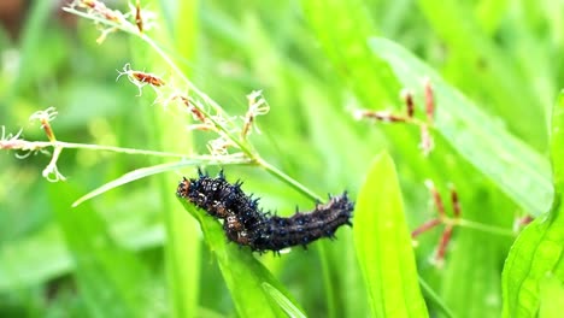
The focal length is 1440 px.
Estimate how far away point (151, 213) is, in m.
0.500
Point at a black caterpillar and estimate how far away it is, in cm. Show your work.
Pixel: (260, 221)
Opposite edges: (176, 194), (351, 224)
Apparent span = √((351 - 176)² + (224 - 194)²) = 178 px
True span ≈ 3.8 cm
Distance from the camera = focal length · true span / apparent span = 1440 · 3.8 / 178 = 30.7 cm
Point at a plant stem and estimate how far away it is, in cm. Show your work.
Pixel: (204, 99)
Opposite edges: (66, 7), (319, 200)
Apparent span = √((319 - 66)² + (200 - 7)²) = 318 px
True span ≈ 7.0 cm
Distance from the camera = focal length · true span / apparent span = 1440 · 7.0 / 318 = 31.7 cm
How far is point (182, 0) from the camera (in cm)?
41.6
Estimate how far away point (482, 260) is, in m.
0.403
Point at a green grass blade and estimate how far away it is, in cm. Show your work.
Pixel: (476, 134)
Opposite edges: (375, 37), (548, 204)
Apparent span = √((548 - 375)² + (204 - 37)²) = 240 px
True span ≈ 6.3 cm
Distance from the camera = focal length · true span / apparent span = 1440 · 6.3 / 240 = 37.8 cm
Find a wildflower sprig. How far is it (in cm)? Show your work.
Pixel: (409, 116)
Opposite edges: (356, 110), (433, 118)
Apparent span = √((433 - 356)² + (118 - 110)²) = 77 px
True span ≈ 1.9 cm
Distance from the camera = focal length · true span / apparent span = 1440 · 1.9 / 77 = 35.5 cm
